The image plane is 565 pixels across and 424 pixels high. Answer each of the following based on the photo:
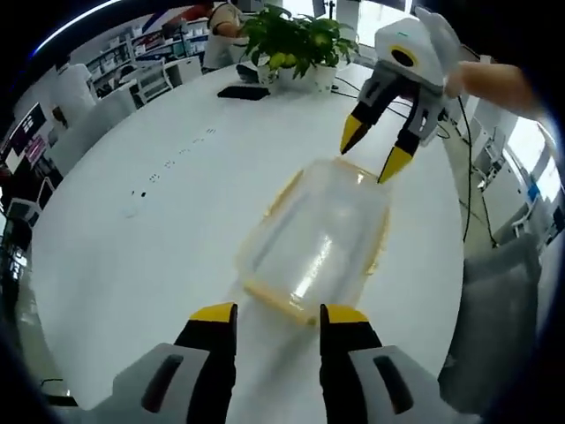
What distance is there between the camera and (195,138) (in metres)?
0.37

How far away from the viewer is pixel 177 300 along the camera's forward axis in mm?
191

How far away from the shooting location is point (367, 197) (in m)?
0.28

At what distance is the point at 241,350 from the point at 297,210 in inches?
7.76

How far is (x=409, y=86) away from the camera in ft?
0.43

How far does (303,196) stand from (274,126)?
0.21m

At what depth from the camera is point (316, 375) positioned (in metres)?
0.15

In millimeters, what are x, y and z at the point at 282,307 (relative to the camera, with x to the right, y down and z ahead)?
(3, 100, 194)

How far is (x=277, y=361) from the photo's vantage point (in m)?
0.16

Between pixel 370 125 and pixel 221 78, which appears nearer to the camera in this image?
pixel 370 125

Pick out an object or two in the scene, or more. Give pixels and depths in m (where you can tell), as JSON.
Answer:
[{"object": "clear plastic food container", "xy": [320, 237]}, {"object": "potted plant", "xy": [296, 45]}, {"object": "white round table", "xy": [132, 257], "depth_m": 0.215}]

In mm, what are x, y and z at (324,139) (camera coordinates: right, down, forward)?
(96, -170, 366)

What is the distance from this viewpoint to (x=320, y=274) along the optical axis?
0.22 meters

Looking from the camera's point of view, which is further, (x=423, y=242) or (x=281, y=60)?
(x=281, y=60)

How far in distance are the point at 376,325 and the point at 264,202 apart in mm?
228

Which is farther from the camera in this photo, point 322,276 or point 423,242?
point 423,242

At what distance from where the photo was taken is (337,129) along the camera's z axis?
392 millimetres

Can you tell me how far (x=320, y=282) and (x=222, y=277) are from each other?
4.64 inches
